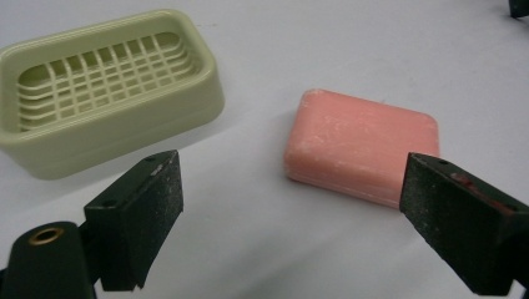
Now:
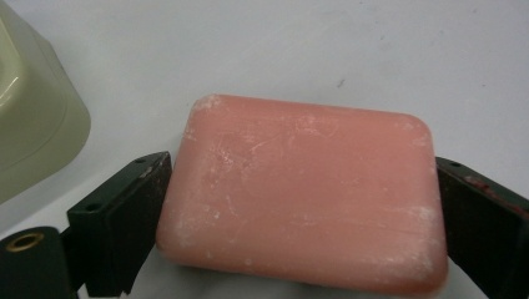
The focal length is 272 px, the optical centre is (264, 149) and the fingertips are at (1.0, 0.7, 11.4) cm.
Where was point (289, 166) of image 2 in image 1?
[360, 126]
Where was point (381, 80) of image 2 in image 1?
[409, 103]
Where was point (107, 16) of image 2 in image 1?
[233, 42]
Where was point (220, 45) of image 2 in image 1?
[306, 69]
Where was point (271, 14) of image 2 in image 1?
[339, 55]
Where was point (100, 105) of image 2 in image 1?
[230, 93]
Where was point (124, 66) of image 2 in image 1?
[244, 72]
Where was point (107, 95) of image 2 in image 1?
[235, 87]
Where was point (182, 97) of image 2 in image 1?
[283, 95]
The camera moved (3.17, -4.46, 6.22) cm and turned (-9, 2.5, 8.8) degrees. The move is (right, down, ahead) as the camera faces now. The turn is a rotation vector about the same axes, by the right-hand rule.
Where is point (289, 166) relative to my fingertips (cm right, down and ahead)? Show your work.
In image 1: (360, 126)
Lens distortion: small
Without the rotation = (360, 126) rotated by (9, -2.5, -8.8) degrees = (342, 69)
Parallax in y = 69 - 166 = -97 px
Pixels from centre = 69 - 149 = -80 px
Depth = (focal length * move down - pixels from centre * move ahead) / parallax = (272 * (-4.46) - (-80) * 6.22) / (-97) = (-1213.12 - (-497.6)) / (-97) = -715.52 / (-97) = 7.4 cm
Right of the camera = (x - centre x) * depth / focal length = (289 - 264) * 7.4 / 272 = 0.7 cm
Down from the camera = (y - centre y) * depth / focal length = (166 - 149) * 7.4 / 272 = 0.5 cm
From the fingertips = (right, down, depth) - fingertips = (0.7, 0.5, 7.4) - (1.0, 0.7, 11.4) = (-0.3, -0.2, -4.0) cm
Between the fingers? maybe
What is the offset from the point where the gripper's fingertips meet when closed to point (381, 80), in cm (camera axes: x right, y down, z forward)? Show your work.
In image 1: (409, 103)
Lens distortion: small
Without the rotation = (409, 103) rotated by (9, -2.5, -8.8) degrees = (388, 37)
Parallax in y = 37 - 80 = -43 px
Pixels from centre = 37 - 149 = -112 px
Depth = (focal length * move down - pixels from centre * move ahead) / parallax = (272 * (-4.46) - (-112) * 6.22) / (-43) = (-1213.12 - (-696.64)) / (-43) = -516.48 / (-43) = 12.0 cm
Right of the camera = (x - centre x) * depth / focal length = (381 - 264) * 12.0 / 272 = 5.2 cm
Down from the camera = (y - centre y) * depth / focal length = (80 - 149) * 12.0 / 272 = -3.0 cm
From the fingertips = (right, down, depth) - fingertips = (5.2, -3.0, 12.0) - (1.0, 0.7, 11.4) = (4.2, -3.7, 0.6) cm
Between the fingers? no
